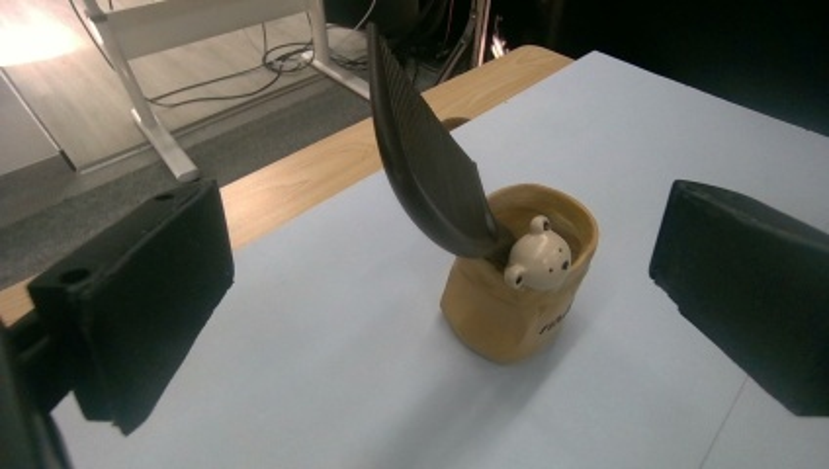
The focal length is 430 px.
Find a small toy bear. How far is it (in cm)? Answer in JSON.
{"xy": [540, 255], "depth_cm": 18.8}
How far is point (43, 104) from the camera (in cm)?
162.7
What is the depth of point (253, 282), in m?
0.296
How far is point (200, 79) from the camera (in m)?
1.785
